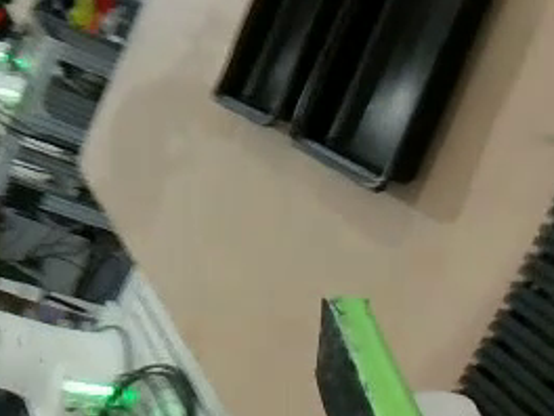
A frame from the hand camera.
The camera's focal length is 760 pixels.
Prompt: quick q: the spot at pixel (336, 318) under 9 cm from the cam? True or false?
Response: false

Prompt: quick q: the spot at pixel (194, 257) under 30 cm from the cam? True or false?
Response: false

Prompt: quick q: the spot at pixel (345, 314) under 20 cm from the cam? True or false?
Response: true

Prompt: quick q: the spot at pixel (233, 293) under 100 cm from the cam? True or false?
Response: true

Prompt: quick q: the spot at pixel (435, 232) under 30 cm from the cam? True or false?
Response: false

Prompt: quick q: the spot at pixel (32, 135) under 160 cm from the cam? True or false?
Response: false

